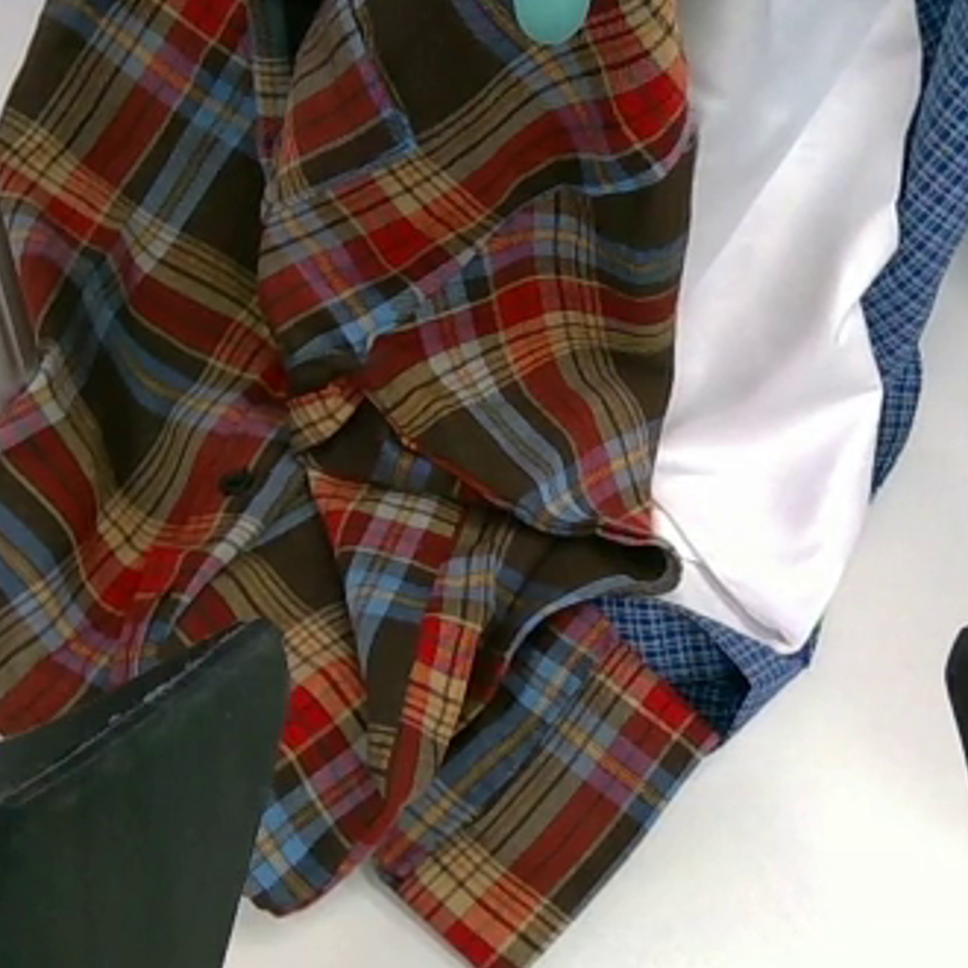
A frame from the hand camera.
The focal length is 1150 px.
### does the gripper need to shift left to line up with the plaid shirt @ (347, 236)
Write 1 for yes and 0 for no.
1

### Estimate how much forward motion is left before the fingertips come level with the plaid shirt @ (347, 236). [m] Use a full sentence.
Only counting the approach direction, the plaid shirt @ (347, 236) is forward of the fingertip plane by 0.248 meters.

